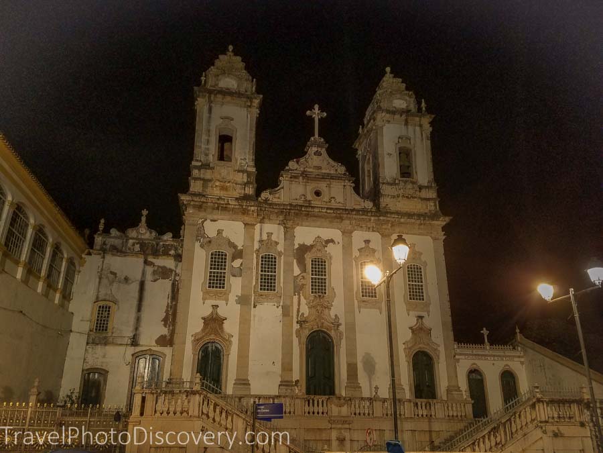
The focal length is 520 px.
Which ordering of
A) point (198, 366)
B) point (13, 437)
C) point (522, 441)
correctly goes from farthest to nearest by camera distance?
point (198, 366) > point (522, 441) > point (13, 437)

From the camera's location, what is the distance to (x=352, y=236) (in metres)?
24.5

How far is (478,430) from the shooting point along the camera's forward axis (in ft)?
59.1

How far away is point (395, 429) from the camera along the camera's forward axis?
10891 mm

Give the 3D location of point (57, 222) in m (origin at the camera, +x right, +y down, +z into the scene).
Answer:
(-10.35, -0.17, 21.94)

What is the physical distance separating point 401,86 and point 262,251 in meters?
13.0

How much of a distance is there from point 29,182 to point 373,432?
15.8 metres

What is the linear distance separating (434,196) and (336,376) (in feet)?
34.2

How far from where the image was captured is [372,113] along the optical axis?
28.3m

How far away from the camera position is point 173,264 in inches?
984

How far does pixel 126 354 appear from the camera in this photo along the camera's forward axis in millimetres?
23031

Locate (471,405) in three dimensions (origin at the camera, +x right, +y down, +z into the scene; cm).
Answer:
(710, 748, 2164)

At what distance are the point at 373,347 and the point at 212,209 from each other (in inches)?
373

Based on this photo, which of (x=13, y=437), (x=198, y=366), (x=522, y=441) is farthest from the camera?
(x=198, y=366)

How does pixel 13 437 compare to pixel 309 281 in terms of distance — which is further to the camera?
pixel 309 281

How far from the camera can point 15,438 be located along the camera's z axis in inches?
518

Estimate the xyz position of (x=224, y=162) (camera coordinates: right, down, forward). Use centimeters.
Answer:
(-373, -313, 2519)

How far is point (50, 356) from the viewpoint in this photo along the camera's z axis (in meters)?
21.3

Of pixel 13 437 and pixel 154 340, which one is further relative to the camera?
pixel 154 340

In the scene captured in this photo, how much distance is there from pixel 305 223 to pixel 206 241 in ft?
15.4

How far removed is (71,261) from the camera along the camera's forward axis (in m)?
24.0

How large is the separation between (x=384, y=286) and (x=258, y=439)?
1058 cm

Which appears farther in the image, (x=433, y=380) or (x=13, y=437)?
(x=433, y=380)
